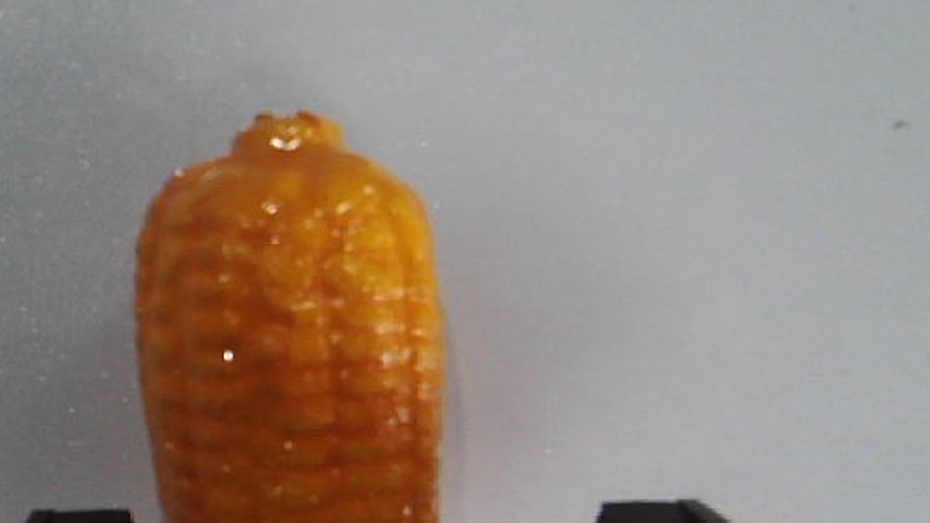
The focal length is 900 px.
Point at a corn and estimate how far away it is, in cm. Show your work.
Pixel: (290, 325)
Edge pixels: (155, 453), (437, 453)
Span in pixels = 437 - 155 = 282 px
True span: about 3.6 cm
Distance from the camera = focal length * true span / span in pixels = 900 * 3.6 / 282 = 11.5 cm
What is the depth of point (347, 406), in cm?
10.9
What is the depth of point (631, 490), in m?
0.161
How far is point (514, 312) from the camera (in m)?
0.157
